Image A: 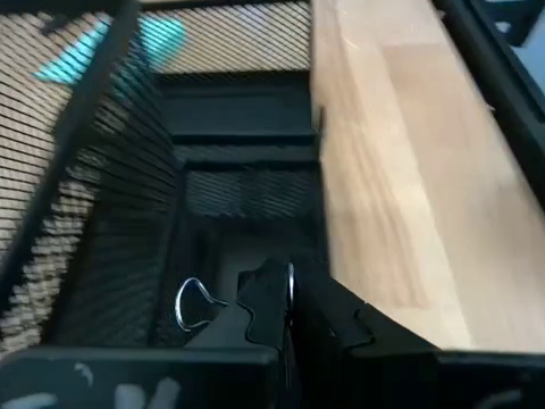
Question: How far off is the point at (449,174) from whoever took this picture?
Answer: 18.8 cm

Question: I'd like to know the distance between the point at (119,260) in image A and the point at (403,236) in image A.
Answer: 12.4 cm

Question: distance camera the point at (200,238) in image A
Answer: 16.2 cm

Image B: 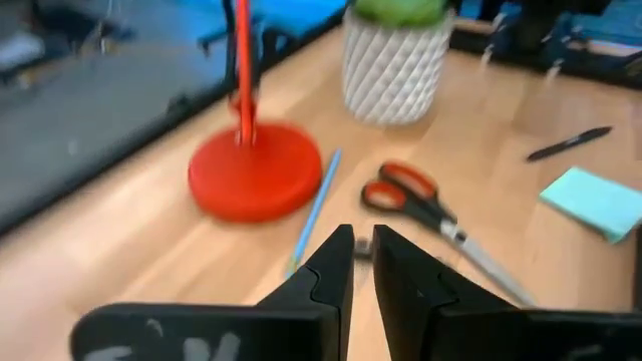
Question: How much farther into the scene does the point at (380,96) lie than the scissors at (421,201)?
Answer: 6.9 cm

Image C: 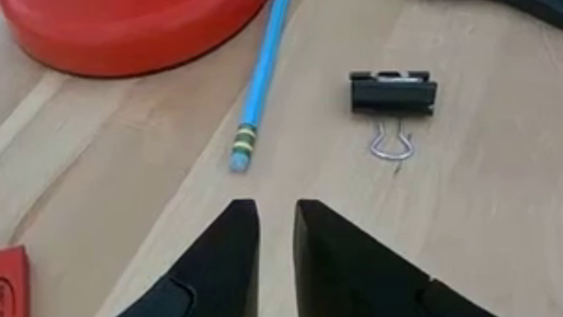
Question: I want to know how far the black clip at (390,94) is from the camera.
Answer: 24.8 cm

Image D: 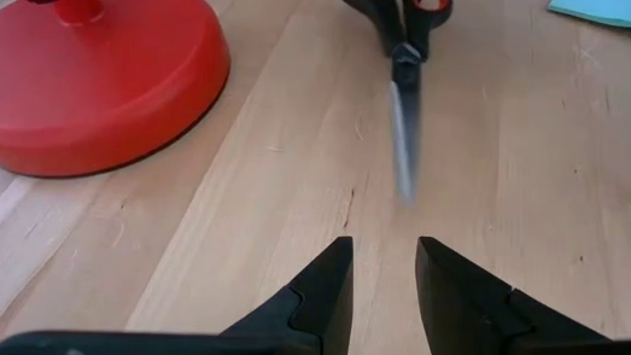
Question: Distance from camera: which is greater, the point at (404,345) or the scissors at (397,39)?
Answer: the scissors at (397,39)

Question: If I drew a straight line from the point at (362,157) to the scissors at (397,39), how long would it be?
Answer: 7.7 cm

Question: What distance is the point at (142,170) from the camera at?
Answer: 20.2 cm

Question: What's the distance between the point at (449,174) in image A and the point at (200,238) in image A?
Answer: 12.5 cm

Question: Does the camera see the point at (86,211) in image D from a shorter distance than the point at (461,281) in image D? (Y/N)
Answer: N

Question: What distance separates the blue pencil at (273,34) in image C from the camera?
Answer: 27.7 cm

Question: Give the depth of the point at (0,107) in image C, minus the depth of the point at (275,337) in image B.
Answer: 22.8 cm

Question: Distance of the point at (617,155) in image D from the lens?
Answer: 18.8 cm

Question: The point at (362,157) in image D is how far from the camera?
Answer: 19.8 cm

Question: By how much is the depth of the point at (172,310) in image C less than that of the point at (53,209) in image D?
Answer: 12.5 cm

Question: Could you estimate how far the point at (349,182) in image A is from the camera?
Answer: 18.5 cm

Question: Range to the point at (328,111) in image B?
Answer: 46.1 cm

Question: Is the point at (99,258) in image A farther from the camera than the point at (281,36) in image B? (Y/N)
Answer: N

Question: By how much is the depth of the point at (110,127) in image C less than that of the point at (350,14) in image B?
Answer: 12.4 cm

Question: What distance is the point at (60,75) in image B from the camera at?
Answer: 241.6 cm

